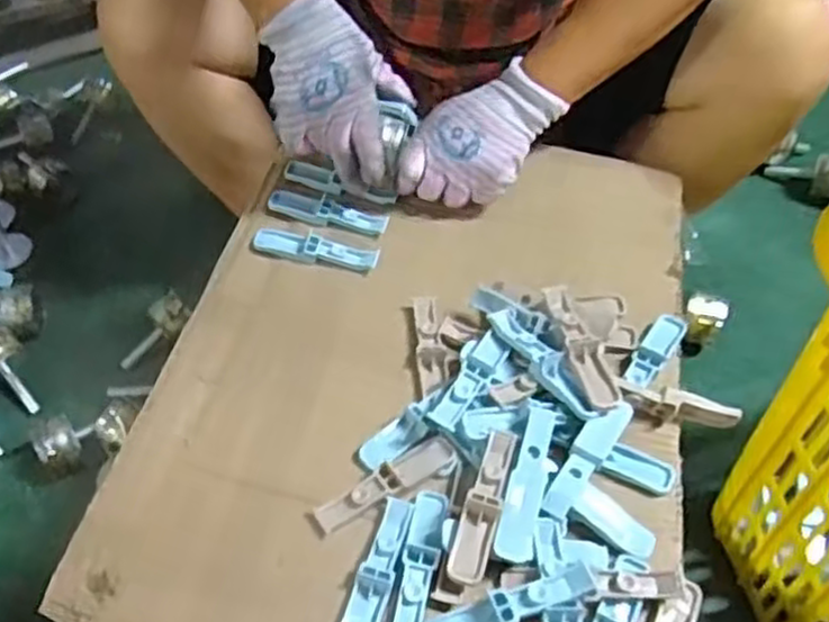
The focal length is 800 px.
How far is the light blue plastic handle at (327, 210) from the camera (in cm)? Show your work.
Edges: (267, 200), (387, 225)
Real size ≈ 10.2 cm
Apparent size = √((387 - 267)² + (225 - 200)²) = 123 px
Depth = focal length · real size / apparent size = 800 · 10.2 / 123 = 66.3 cm
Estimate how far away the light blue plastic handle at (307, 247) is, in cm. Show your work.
Edges: (253, 237), (378, 260)
Real size ≈ 10.2 cm
Apparent size = √((378 - 253)² + (260 - 237)²) = 127 px
Depth = focal length · real size / apparent size = 800 · 10.2 / 127 = 64.3 cm
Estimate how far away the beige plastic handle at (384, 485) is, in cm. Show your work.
Edges: (312, 519), (454, 449)
Real size ≈ 10.1 cm
Apparent size = √((454 - 312)² + (519 - 449)²) = 158 px
Depth = focal length · real size / apparent size = 800 · 10.1 / 158 = 51.1 cm
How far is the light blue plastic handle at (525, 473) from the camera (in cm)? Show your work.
Edges: (540, 403), (510, 564)
Real size ≈ 10.0 cm
Apparent size = √((540 - 510)² + (564 - 403)²) = 164 px
Depth = focal length · real size / apparent size = 800 · 10.0 / 164 = 48.8 cm
